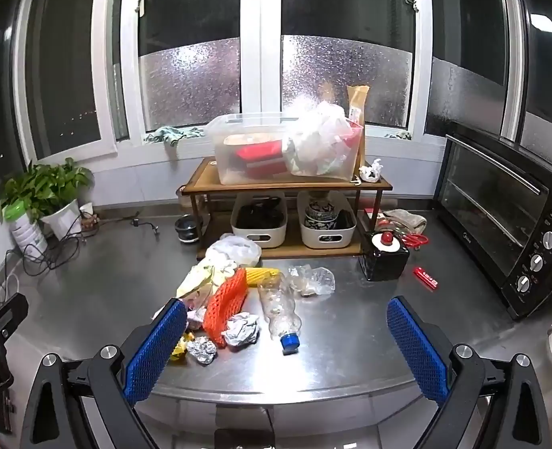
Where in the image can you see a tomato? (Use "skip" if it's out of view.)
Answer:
skip
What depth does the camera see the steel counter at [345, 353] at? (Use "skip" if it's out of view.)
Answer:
38.8cm
